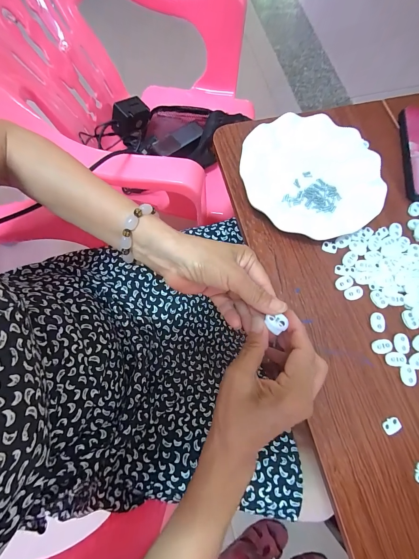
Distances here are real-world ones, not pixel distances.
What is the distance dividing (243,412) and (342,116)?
490mm

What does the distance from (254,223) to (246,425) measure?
0.233 meters

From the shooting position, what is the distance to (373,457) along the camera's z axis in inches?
10.37

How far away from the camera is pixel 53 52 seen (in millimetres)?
471

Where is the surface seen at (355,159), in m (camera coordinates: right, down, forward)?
(0.206, -0.169, 0.355)

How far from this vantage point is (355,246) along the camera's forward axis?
32.6 cm

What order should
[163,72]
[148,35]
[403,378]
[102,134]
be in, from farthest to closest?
[163,72]
[148,35]
[102,134]
[403,378]

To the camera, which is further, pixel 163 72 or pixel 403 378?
pixel 163 72

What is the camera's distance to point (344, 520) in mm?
244

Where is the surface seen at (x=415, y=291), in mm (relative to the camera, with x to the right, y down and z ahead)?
(252, 15, 310)

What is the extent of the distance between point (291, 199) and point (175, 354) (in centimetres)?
29.5

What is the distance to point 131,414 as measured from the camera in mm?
349

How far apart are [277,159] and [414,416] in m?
0.348

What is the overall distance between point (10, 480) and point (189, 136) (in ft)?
2.124

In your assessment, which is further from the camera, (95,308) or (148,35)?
(148,35)

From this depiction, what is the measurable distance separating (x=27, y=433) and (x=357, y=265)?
37.2cm

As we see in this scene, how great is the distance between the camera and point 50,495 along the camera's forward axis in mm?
276

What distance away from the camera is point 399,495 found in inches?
10.03

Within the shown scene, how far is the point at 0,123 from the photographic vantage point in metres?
0.255

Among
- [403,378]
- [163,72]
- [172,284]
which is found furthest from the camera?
[163,72]

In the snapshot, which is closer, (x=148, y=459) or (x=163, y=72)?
(x=148, y=459)

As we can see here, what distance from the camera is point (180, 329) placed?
43.1 centimetres

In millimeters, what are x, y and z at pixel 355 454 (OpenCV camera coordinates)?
(153, 182, 263)
